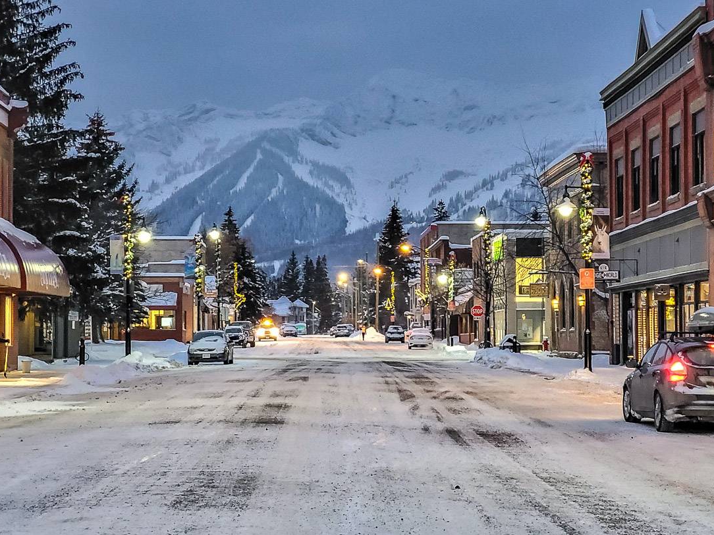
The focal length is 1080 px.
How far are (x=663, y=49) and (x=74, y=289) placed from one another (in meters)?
27.2

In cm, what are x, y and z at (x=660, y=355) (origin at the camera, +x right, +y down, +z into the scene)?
(522, 152, 1839)

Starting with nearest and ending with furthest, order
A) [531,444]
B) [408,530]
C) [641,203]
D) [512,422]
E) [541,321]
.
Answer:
[408,530]
[531,444]
[512,422]
[641,203]
[541,321]

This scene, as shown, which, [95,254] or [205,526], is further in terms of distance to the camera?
[95,254]

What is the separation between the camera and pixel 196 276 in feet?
247

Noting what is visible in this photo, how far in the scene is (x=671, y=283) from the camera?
36.8 metres

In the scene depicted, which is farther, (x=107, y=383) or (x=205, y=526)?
(x=107, y=383)

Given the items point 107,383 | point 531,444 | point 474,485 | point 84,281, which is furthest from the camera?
point 84,281

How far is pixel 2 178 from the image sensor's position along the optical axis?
36.9 m

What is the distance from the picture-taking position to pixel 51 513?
983 cm

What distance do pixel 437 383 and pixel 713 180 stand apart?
400 inches

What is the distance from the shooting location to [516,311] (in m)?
76.4

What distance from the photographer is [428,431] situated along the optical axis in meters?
17.2

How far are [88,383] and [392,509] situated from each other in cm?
2311

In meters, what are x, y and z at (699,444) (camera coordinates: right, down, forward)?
(5.02, 2.60, 15.67)

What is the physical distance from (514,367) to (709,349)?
26.7 m

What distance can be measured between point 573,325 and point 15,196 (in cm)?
2868

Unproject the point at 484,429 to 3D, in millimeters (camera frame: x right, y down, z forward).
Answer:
(2103, 2674, 17714)

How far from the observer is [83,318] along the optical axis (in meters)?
49.9

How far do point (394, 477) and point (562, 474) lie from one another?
199 centimetres

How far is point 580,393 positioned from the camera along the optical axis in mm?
27773

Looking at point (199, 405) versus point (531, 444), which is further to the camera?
point (199, 405)

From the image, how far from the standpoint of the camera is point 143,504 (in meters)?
10.3
